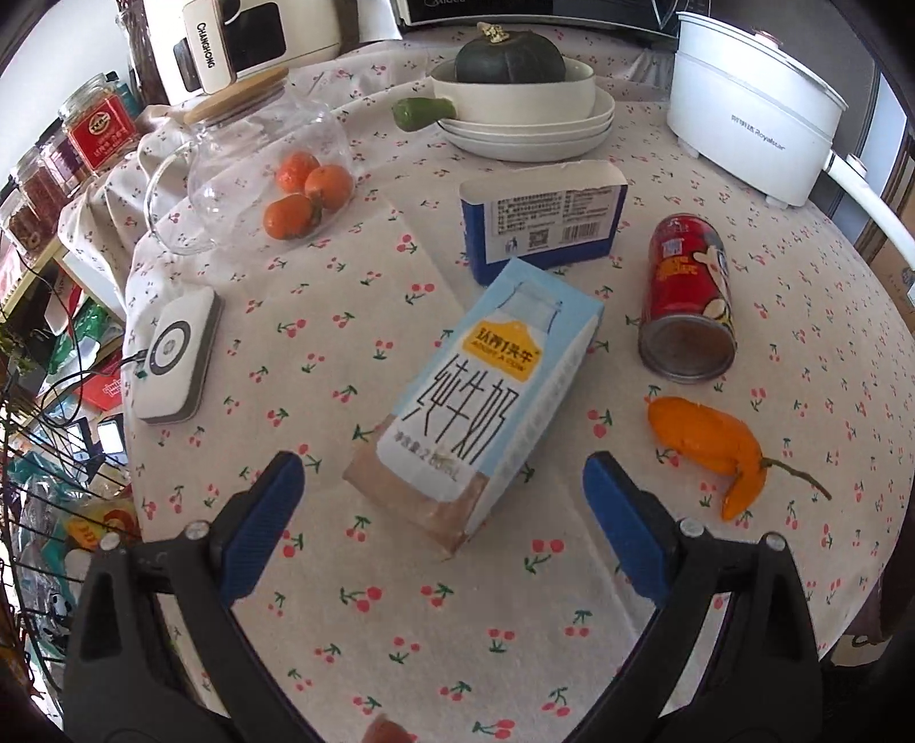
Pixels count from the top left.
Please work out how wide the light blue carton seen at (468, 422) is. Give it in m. roughly 0.048 m
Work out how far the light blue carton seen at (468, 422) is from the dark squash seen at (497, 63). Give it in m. roughly 0.279 m
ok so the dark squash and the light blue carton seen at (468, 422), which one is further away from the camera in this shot the dark squash
